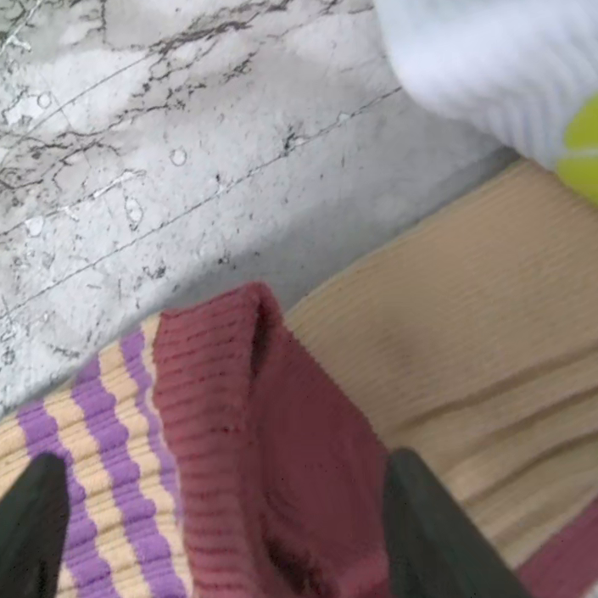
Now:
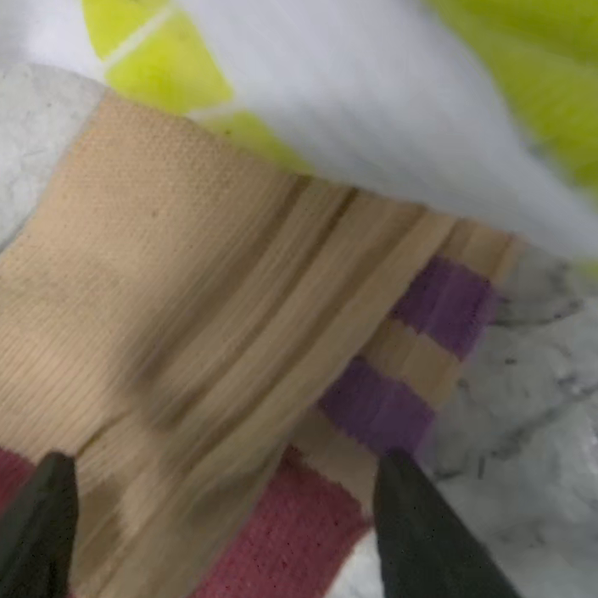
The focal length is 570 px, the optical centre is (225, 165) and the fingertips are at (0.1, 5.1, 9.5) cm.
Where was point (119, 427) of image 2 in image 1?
[463, 412]
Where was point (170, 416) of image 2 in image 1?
[516, 420]
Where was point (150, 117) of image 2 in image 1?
[562, 196]
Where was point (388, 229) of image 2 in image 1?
out of view
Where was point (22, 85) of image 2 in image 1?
[413, 126]
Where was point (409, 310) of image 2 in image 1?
out of view
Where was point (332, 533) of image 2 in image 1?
out of view
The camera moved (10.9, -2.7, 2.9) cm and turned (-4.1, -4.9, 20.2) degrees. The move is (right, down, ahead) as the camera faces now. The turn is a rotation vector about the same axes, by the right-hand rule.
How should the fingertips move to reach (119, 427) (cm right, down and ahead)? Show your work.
Match in image 1: (463, 412)
Lens distortion: small
Corrected for the turn = (463, 412) rotated by (4.1, 4.9, -20.2) degrees = (582, 269)
Parallax in x = 582 - 119 = 463 px
Pixels from centre = 582 - 225 = 357 px
Depth = (focal length * move right - pixels from centre * move ahead) / parallax = (570 * 10.9 - 357 * 2.9) / 463 = (6213 - 1035.3) / 463 = 5177.7 / 463 = 11.2 cm
Right of the camera: about -2.1 cm
Down from the camera: about 4.8 cm
Offset = (right, down, depth) - fingertips = (-2.1, 4.8, 11.2) - (0.1, 5.1, 9.5) = (-2.2, -0.3, 1.7) cm
Between the fingers? no
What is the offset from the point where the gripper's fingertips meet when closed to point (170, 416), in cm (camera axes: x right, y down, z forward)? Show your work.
Match in image 1: (516, 420)
Lens distortion: small
Corrected for the turn = (516, 420) rotated by (4.1, 4.9, -20.2) degrees = (639, 259)
Parallax in x = 639 - 170 = 469 px
Pixels from centre = 639 - 225 = 414 px
Depth = (focal length * move right - pixels from centre * move ahead) / parallax = (570 * 10.9 - 414 * 2.9) / 469 = (6213 - 1200.6) / 469 = 5012.4 / 469 = 10.7 cm
Right of the camera: about -1.0 cm
Down from the camera: about 4.4 cm
Offset = (right, down, depth) - fingertips = (-1.0, 4.4, 10.7) - (0.1, 5.1, 9.5) = (-1.1, -0.7, 1.2) cm
Between the fingers? maybe
